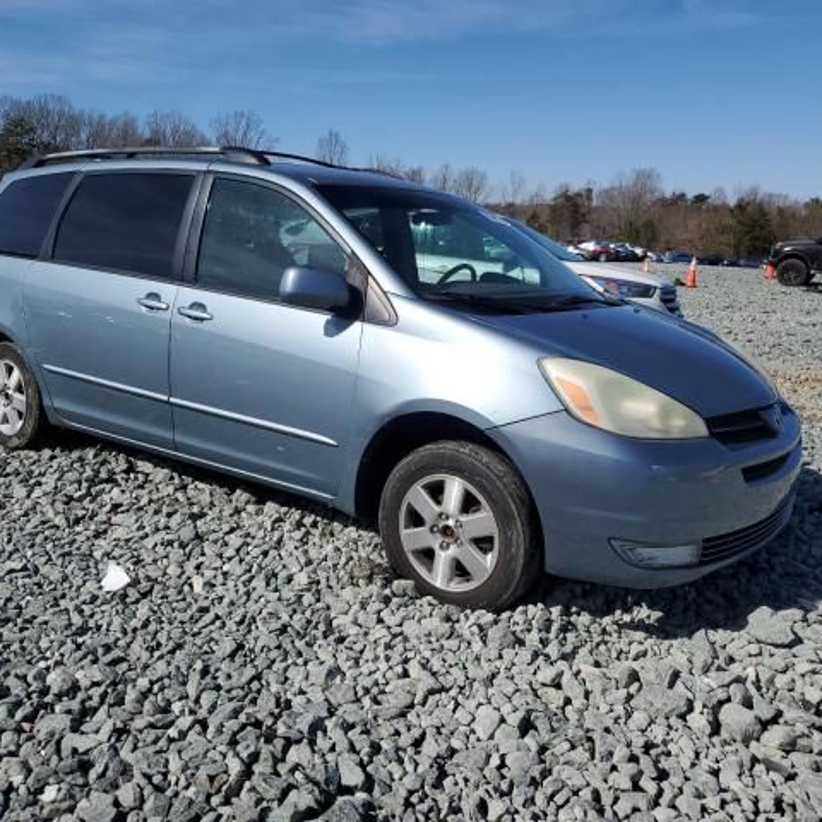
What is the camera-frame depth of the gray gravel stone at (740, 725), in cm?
279.3
